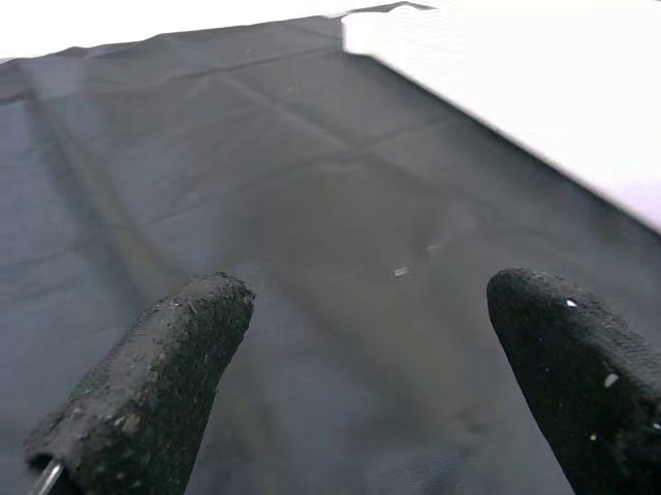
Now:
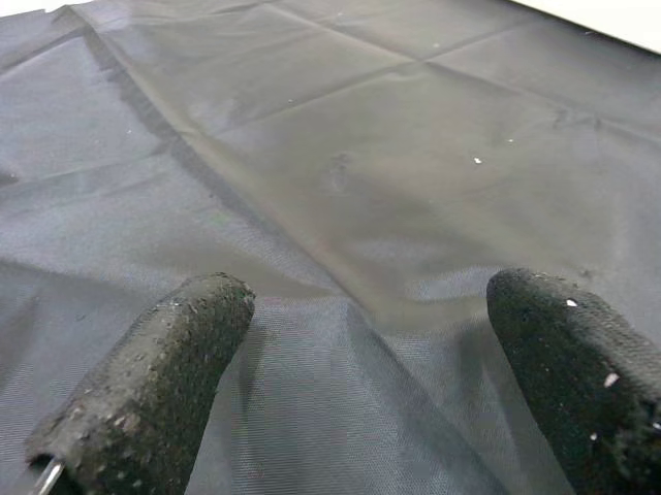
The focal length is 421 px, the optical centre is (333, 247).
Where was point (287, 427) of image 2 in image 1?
out of view
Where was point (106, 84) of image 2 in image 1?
[42, 158]
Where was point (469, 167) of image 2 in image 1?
[389, 278]
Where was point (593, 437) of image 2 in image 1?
on the gripper
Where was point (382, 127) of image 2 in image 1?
[313, 226]
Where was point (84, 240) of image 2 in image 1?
out of view
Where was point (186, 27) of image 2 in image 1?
[134, 95]
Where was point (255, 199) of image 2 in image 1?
hidden
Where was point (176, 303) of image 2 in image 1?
on the gripper
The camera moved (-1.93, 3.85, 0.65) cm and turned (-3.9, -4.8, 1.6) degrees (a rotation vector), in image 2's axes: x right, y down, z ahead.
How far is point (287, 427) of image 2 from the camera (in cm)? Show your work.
In image 1: out of view, so can't triangulate
Estimated depth ≈ 11.2 cm
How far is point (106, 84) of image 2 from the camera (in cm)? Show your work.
In image 1: (42, 158)
Lens distortion: small
Without the rotation = (42, 158) rotated by (3.9, 4.8, -1.6) degrees = (85, 141)
Parallax in y = 141 - 84 = 57 px
Pixels from centre = 141 - 247 = -106 px
Depth = (focal length * move down - pixels from centre * move ahead) / parallax = (421 * 3.85 - (-106) * 0.65) / 57 = (1620.85 - (-68.9)) / 57 = 1689.75 / 57 = 29.6 cm
